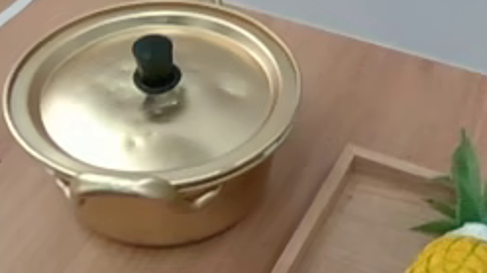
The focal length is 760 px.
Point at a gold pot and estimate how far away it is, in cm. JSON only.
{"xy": [156, 105], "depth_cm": 43.3}
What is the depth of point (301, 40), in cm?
62.0
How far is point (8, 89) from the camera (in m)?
0.43
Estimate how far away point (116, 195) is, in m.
0.37
